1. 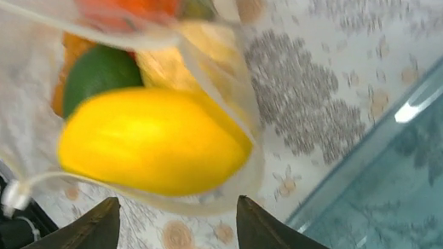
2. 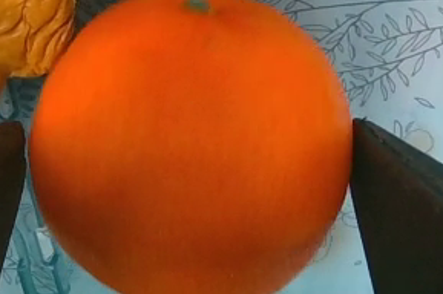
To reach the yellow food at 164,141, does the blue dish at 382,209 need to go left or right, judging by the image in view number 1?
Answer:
Left.
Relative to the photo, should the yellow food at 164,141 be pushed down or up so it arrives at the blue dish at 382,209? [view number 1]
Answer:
Down.
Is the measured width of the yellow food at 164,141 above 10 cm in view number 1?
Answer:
No.
